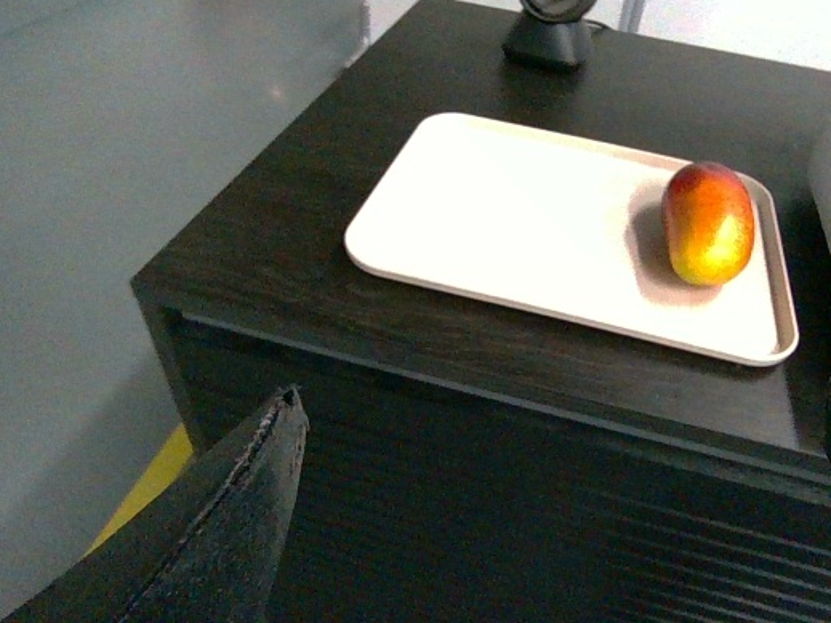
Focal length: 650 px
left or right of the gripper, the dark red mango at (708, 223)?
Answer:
Right
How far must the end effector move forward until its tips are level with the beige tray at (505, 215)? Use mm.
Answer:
Roughly 361mm
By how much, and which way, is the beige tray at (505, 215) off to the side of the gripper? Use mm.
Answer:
5mm left
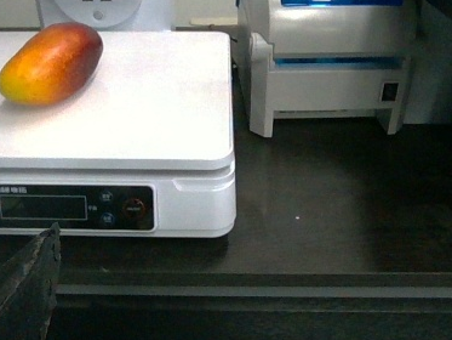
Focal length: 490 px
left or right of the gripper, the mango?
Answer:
Left
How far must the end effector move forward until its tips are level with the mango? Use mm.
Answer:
Roughly 302mm
